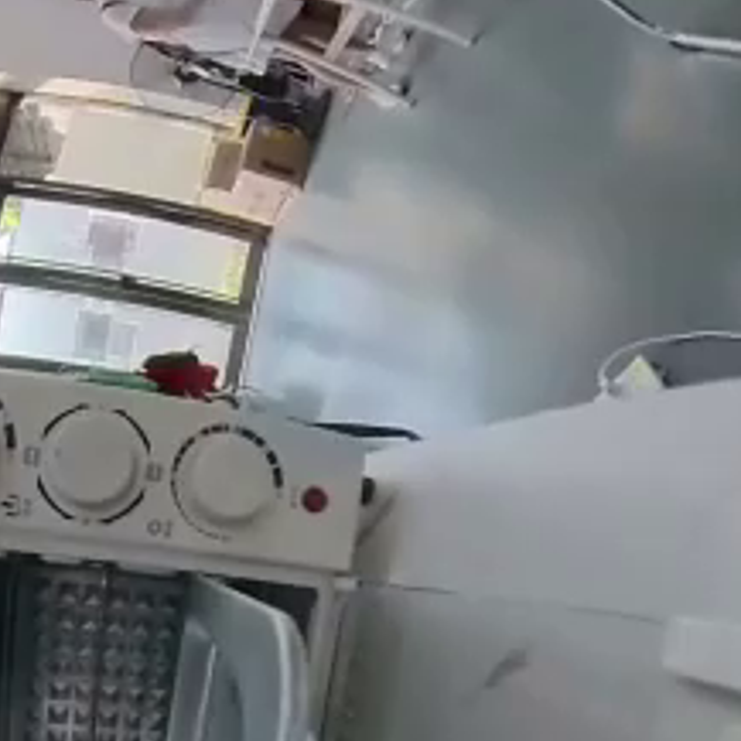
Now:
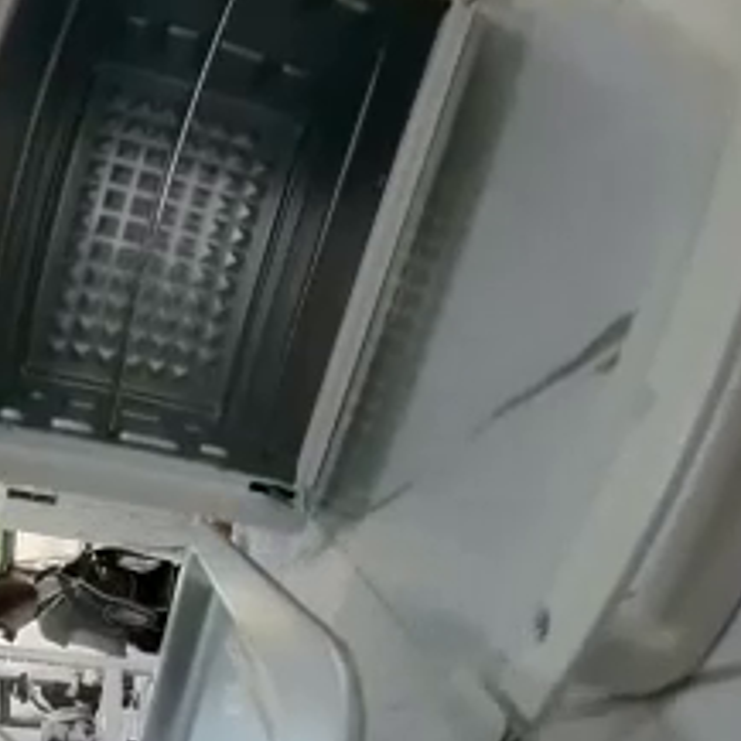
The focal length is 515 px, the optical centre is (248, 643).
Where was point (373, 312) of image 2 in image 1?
out of view
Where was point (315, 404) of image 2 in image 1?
out of view
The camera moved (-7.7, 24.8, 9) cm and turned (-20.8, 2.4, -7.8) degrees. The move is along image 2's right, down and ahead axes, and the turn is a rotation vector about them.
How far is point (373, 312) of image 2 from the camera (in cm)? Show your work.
Same point in image 1: out of view, so can't triangulate
Depth by eye ≈ 24.8 cm
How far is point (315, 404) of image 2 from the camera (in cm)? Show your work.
Same point in image 1: out of view, so can't triangulate
Depth by eye ≈ 29.2 cm
